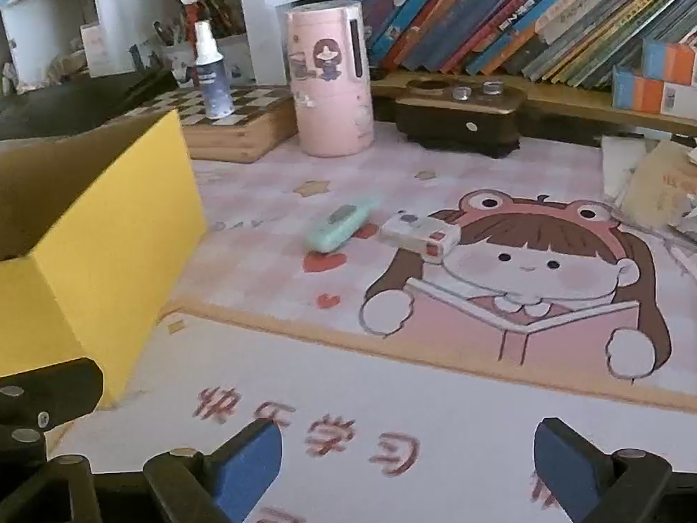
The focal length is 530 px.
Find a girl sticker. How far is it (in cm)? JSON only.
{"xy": [539, 283], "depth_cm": 36.7}
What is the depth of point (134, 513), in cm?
7.7
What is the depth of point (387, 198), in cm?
47.4
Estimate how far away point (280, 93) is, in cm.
62.2
